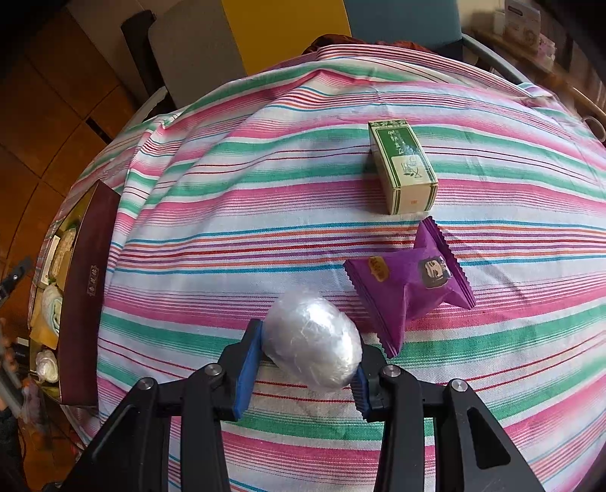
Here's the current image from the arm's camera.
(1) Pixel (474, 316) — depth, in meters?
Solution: 0.107 meters
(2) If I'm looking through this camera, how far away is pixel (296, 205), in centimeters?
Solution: 16.5 centimeters
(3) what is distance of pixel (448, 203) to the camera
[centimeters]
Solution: 13.8 centimeters
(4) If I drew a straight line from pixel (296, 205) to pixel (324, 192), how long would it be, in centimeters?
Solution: 2.2 centimeters
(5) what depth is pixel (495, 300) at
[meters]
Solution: 0.106 meters
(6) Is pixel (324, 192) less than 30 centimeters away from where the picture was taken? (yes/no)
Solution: yes
